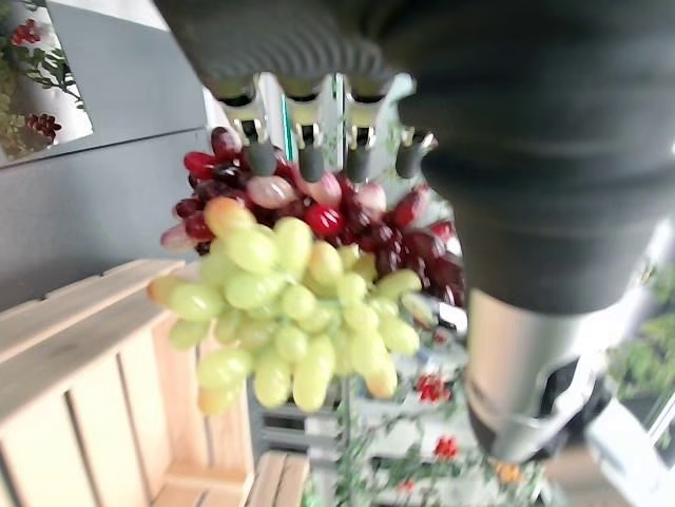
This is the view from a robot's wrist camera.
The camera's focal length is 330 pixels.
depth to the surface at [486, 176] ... 5.9 cm
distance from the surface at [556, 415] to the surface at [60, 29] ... 52.9 cm
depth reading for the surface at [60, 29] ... 34.7 cm
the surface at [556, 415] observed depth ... 8.5 cm
